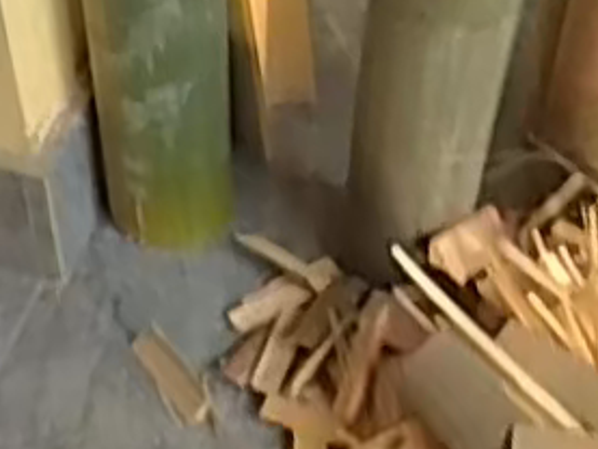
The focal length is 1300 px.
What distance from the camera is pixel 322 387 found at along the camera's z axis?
32.32 inches

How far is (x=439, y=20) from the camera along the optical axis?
2.339ft

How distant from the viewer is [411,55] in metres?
0.743

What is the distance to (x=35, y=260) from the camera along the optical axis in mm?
876

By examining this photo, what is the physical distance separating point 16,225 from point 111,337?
99mm

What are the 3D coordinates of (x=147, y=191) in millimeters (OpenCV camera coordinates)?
(-104, -23, 885)

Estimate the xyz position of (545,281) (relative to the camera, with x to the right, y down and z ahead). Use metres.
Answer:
(0.139, 0.032, 0.763)

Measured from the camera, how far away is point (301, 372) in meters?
0.829

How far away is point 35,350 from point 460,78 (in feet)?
1.097

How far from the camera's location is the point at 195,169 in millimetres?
889

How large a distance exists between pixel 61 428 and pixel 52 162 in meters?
0.173

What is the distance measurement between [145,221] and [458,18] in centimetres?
29.2

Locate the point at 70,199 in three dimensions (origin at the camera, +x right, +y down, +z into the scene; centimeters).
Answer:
(-15.9, -1.7, 89.0)

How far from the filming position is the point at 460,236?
834mm

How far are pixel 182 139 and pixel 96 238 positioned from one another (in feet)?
0.366

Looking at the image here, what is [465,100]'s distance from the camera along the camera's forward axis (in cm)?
76.2

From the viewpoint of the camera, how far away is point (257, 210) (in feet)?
3.273
